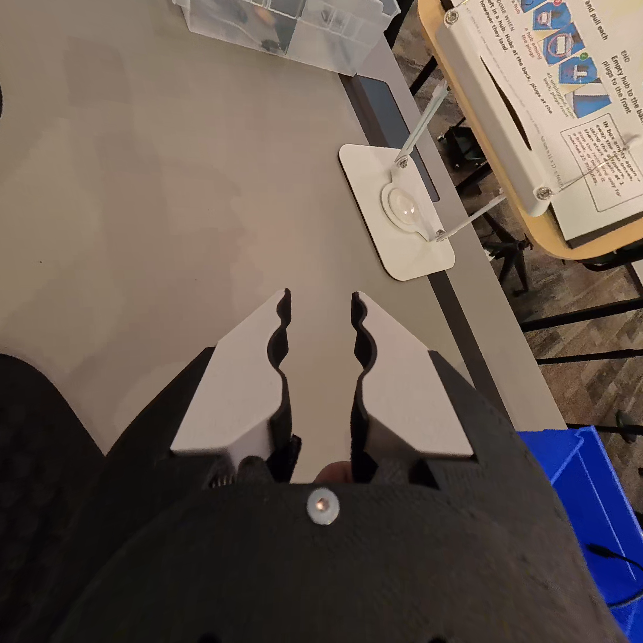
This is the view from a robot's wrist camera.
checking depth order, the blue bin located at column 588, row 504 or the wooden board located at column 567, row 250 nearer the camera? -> the wooden board
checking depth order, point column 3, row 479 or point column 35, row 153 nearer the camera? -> point column 3, row 479
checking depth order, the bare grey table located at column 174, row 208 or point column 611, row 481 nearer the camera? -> the bare grey table located at column 174, row 208
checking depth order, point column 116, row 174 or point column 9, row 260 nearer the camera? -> point column 9, row 260
